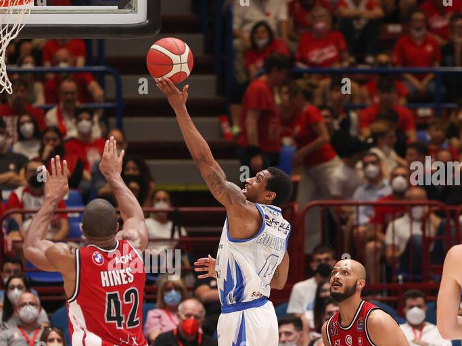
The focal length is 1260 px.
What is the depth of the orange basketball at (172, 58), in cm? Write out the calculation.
Edges: (146, 61), (193, 61)
Actual span ≈ 30.5 cm
Apparent span = 193 − 146 = 47 px
Depth = focal length × actual span ÷ apparent span = 1260 × 30.5 ÷ 47 = 817.7 cm
